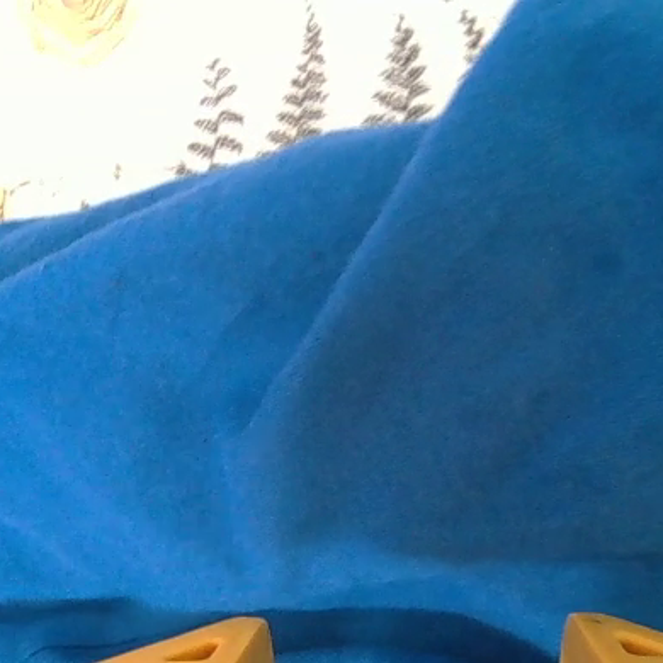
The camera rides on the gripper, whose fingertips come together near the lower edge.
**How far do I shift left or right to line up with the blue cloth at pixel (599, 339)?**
Right: 0.02 metres

